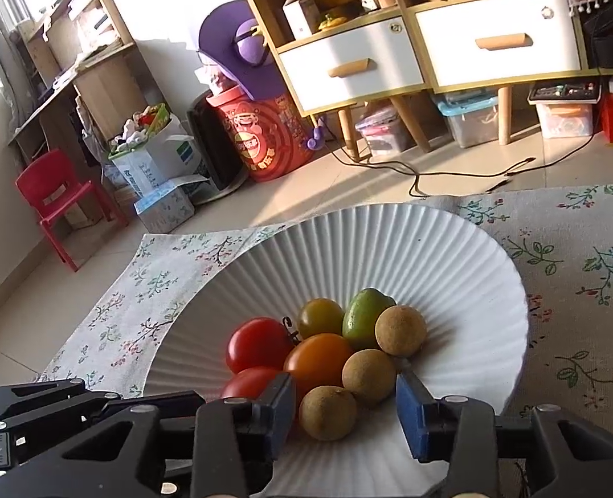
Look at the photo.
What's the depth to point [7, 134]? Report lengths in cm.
About 194.6 cm from the camera.

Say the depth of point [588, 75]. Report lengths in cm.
That's 75.4 cm.

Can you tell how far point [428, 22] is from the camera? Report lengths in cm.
Looks like 84.5 cm.

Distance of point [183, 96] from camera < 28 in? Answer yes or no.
No.

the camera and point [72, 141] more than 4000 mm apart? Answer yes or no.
No.

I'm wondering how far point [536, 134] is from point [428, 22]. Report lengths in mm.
Around 408 mm, point to point.

